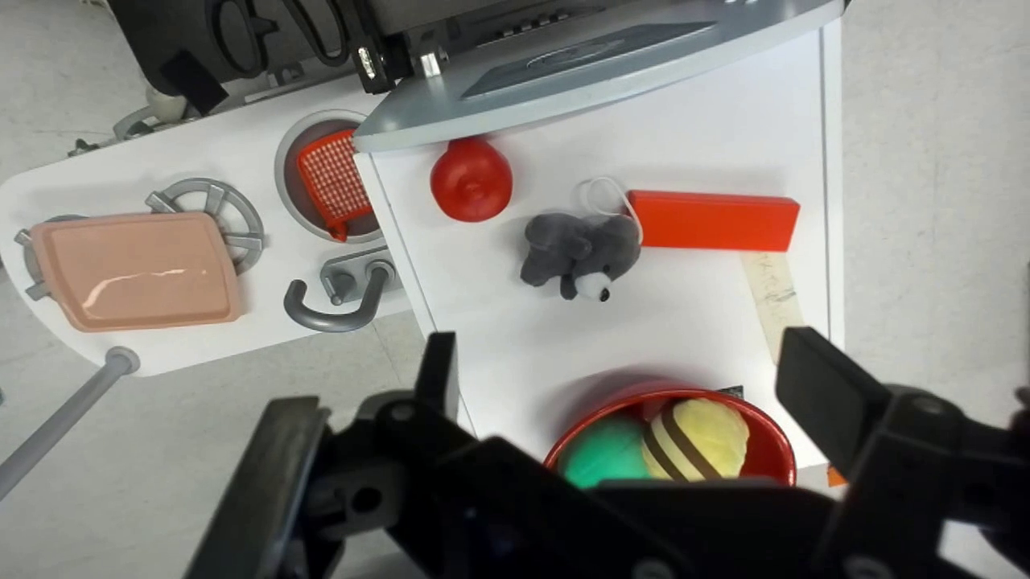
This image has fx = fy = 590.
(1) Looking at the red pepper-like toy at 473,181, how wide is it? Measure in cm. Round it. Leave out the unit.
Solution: 4
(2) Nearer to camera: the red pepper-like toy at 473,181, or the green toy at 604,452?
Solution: red pepper-like toy
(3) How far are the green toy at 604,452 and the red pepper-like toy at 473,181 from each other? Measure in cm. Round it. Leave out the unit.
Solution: 18
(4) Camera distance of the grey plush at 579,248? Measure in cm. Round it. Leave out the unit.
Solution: 30
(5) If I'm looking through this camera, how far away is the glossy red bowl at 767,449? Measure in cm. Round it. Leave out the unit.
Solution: 36
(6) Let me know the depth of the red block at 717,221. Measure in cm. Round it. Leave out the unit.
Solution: 33
